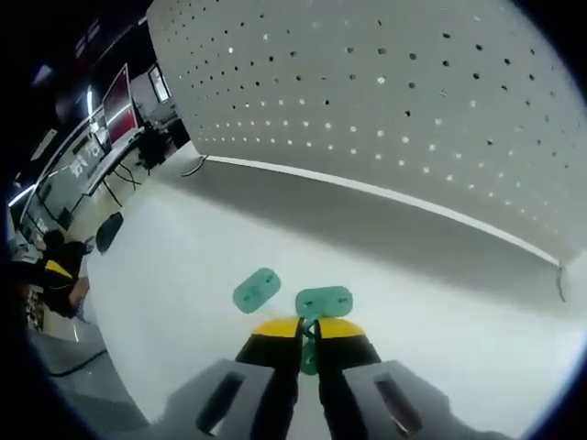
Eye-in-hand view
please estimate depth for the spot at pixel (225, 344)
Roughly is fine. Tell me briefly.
133 mm or so.

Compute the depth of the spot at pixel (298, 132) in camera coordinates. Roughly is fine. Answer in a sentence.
The camera is 197 mm from the spot at pixel (298, 132).

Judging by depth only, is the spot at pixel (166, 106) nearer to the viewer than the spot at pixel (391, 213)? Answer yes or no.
No

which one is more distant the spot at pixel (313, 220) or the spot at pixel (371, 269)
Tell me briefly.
Farther: the spot at pixel (313, 220)

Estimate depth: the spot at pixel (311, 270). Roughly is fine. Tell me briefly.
166 mm, roughly.

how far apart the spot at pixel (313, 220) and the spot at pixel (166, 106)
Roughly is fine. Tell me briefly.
About 3931 mm, straight-line.

